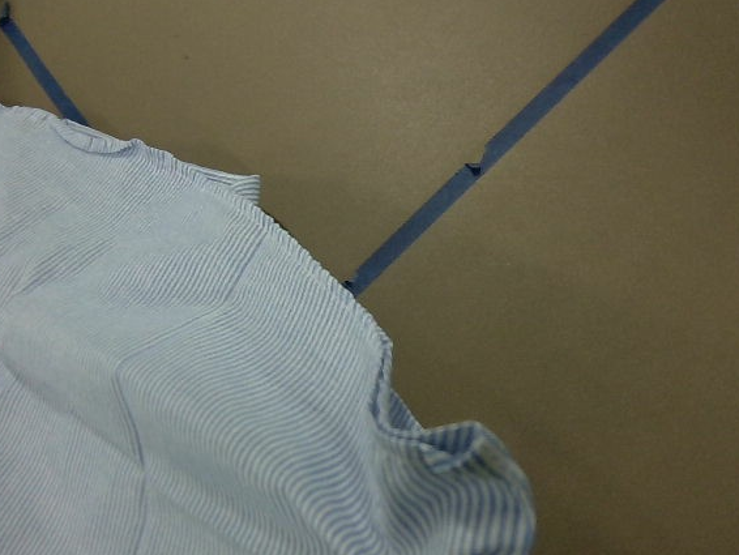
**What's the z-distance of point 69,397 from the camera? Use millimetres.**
Its depth is about 279 mm.

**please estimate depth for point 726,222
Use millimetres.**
The camera is 219 mm from point 726,222.

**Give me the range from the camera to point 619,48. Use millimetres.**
259 mm, roughly.

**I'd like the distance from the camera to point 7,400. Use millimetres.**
Looks like 296 mm.

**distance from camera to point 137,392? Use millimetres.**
261 mm.

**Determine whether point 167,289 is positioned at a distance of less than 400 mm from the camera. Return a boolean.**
True

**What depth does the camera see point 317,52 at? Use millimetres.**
Estimated at 320 mm.

